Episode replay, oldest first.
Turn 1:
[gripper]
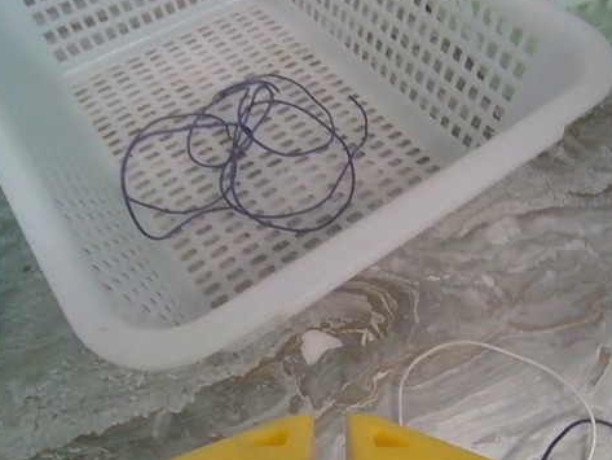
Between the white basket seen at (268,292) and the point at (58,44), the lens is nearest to the white basket seen at (268,292).
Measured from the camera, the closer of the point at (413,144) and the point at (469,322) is the point at (469,322).
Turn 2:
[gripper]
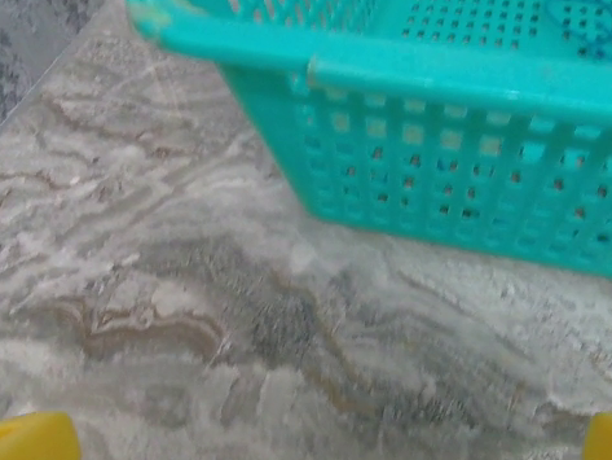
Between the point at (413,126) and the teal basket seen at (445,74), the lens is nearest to the teal basket seen at (445,74).
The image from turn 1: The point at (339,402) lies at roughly 26 cm from the camera.
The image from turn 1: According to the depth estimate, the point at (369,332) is 28 cm from the camera.
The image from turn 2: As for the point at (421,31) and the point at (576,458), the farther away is the point at (421,31).
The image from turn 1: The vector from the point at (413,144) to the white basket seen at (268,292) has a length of 20 cm.
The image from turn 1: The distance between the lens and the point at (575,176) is 32 cm.
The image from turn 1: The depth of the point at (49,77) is 39 cm.
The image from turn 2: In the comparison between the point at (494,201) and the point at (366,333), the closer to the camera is the point at (494,201).
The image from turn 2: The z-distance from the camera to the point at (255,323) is 19 cm.
